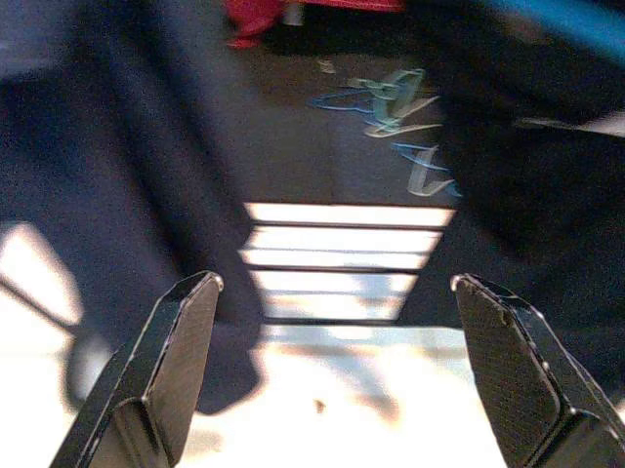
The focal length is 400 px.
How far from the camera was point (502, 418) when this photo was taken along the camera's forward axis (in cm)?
8.4

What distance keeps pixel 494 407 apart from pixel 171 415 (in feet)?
0.224

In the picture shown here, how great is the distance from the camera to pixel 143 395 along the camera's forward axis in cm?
6.6

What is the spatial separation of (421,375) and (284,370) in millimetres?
290

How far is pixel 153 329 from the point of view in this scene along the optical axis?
7.9cm

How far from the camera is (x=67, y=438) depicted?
0.062 meters

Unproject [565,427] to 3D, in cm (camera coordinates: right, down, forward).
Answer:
(4.2, 3.2, 6.6)

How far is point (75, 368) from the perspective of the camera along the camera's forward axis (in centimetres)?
69.5

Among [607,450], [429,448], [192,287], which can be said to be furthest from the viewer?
[429,448]

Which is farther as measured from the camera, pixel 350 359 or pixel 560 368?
pixel 350 359

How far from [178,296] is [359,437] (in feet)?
2.623

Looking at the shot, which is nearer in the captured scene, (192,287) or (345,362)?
(192,287)

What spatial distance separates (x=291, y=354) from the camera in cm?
85.2

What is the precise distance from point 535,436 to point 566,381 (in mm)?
12

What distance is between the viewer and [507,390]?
8.2 cm

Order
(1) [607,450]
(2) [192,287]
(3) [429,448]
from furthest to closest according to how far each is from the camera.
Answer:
1. (3) [429,448]
2. (2) [192,287]
3. (1) [607,450]

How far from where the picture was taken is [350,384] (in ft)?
2.715

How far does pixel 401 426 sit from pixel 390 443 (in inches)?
1.56

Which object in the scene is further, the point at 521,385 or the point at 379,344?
the point at 379,344

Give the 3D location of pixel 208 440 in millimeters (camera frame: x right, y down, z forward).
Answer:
(-207, 399, 764)

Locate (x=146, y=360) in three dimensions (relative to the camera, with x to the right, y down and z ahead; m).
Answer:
(-0.031, 0.023, 0.072)

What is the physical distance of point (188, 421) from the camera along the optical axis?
8.4cm
